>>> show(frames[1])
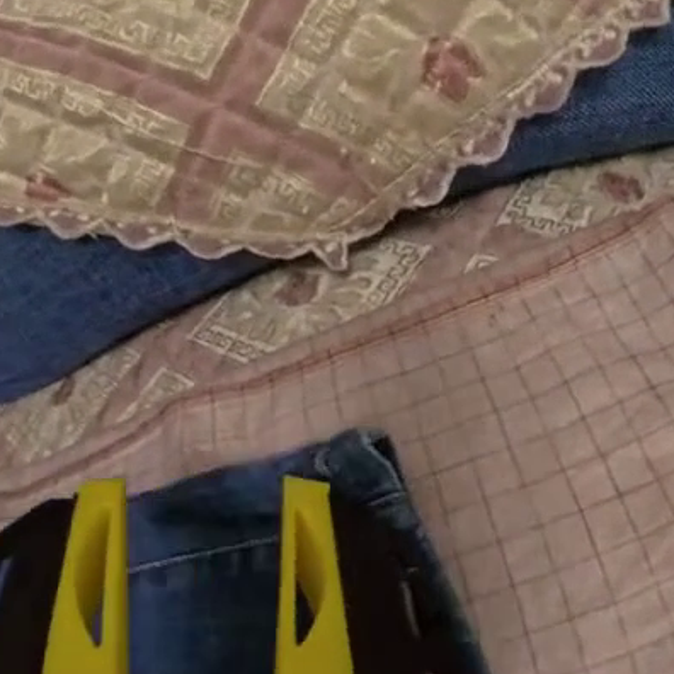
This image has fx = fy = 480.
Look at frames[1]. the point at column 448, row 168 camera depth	31.1 centimetres.
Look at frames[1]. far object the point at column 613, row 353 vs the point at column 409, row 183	The point at column 409, row 183.
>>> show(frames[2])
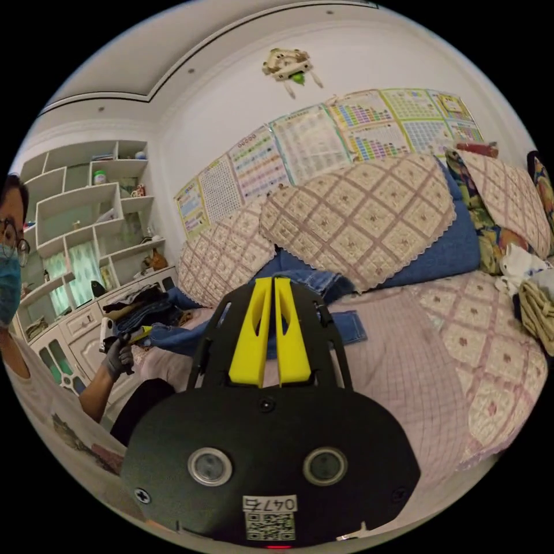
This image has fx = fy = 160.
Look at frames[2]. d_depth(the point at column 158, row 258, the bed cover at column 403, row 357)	154.7 centimetres.
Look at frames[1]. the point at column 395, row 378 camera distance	29.3 centimetres.
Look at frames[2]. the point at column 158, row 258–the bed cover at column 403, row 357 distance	264.3 centimetres.
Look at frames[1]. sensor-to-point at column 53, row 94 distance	26.0 centimetres.
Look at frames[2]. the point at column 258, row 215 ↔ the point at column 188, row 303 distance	102.6 centimetres.
